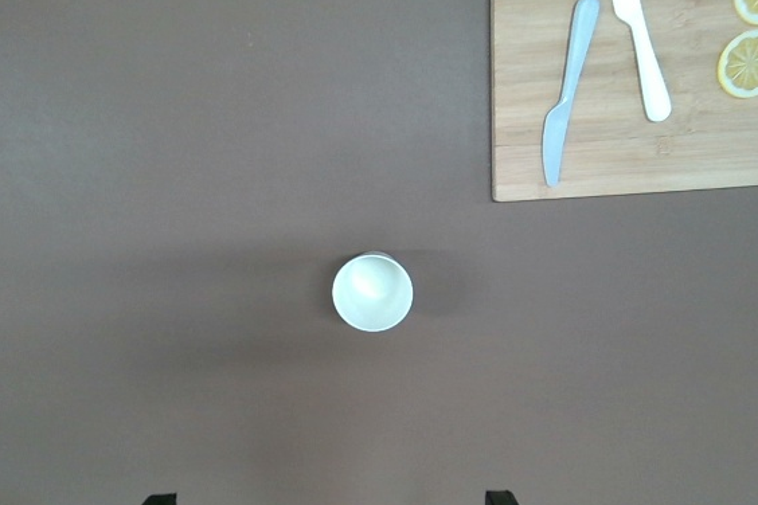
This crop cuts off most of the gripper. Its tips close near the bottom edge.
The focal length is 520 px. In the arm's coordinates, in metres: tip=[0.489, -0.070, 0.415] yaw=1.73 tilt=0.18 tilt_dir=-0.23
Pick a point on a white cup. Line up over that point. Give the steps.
White cup: pixel (372, 289)
Where the gripper would land: (377, 263)
Offset right in the image ≈ -0.005 m
Offset up in the image ≈ -0.030 m
Image right, in the arm's axes = (cos(yaw), sin(yaw)) = (cos(1.73), sin(1.73)) = (-0.159, 0.987)
Image up, in the arm's axes = (-sin(yaw), cos(yaw)) = (-0.987, -0.159)
Move = offset right × image right + offset up × image up = -0.005 × (-0.159, 0.987) + (-0.030) × (-0.987, -0.159) = (0.030, 0.000) m
New position = tip + move = (0.489, -0.070) + (0.030, 0.000) = (0.519, -0.070) m
Distance to move = √(0.030² + 0.000²) = 0.030 m
Lined up to begin with (within 0.02 m)? 0.030 ≥ 0.02, so no
